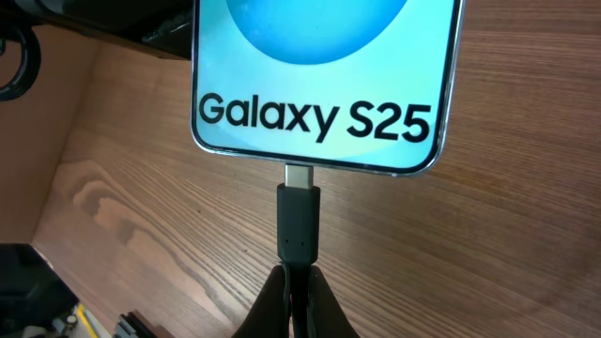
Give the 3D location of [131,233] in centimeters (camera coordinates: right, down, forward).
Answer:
(-28.4, 11.1, 51.9)

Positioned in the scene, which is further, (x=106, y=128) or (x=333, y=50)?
(x=106, y=128)

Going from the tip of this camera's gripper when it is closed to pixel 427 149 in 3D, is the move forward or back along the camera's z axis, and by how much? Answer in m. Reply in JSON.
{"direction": "back", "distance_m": 0.022}

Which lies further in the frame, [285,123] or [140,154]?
[140,154]

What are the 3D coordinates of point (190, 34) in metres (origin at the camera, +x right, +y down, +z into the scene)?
(-0.039, -0.049, 0.111)

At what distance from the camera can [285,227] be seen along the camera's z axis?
9.2 centimetres

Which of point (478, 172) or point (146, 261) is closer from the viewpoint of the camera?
point (478, 172)

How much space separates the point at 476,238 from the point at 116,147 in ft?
2.00

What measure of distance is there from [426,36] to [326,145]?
0.04 metres

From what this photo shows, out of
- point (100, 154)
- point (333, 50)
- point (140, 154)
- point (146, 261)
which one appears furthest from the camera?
point (100, 154)

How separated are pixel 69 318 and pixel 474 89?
2237mm

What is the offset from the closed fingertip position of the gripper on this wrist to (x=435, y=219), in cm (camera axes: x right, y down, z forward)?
(13.6, 1.5, 20.4)

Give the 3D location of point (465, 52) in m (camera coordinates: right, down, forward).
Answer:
(0.173, -0.120, 0.312)

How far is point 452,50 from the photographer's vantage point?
69mm

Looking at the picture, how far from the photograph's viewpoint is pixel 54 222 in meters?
0.65

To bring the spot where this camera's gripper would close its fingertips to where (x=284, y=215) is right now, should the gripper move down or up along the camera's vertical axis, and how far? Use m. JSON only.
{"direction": "up", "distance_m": 0.021}

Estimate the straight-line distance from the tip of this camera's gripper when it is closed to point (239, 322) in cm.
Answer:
34.0

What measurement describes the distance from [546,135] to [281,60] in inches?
11.45

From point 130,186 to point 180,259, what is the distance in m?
0.19

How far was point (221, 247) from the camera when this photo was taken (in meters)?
0.42

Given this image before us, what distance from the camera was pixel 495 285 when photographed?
0.872 feet

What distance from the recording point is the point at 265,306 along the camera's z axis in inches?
2.61

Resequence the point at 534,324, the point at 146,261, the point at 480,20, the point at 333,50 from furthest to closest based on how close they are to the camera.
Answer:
1. the point at 146,261
2. the point at 480,20
3. the point at 534,324
4. the point at 333,50

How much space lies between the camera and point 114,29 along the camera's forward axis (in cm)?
9.5

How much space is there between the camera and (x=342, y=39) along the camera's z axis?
0.253ft

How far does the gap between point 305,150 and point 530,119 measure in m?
0.29

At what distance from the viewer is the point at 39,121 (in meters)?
0.64
